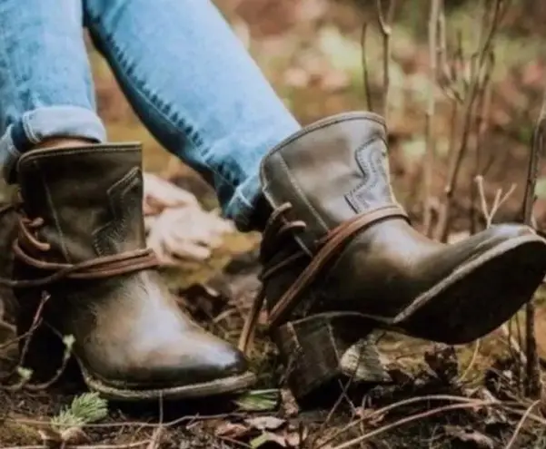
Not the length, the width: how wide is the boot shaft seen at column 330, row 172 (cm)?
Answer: 12.4 centimetres wide.
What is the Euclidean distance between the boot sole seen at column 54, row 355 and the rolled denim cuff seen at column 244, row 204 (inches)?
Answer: Straight line: 9.4 inches.
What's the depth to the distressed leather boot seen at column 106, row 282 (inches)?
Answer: It's 63.9 inches away.
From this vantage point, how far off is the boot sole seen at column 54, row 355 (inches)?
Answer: 66.7 inches or so.
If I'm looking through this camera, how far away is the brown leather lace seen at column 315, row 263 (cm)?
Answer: Roughly 158.9 centimetres.
